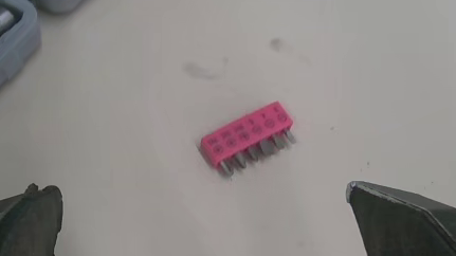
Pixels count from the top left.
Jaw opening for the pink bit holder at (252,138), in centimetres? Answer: Just about 2.3 centimetres.
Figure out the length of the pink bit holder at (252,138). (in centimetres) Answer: It measures roughly 4.6 centimetres.
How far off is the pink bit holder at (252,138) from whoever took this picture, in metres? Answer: Somewhere near 0.204 metres.
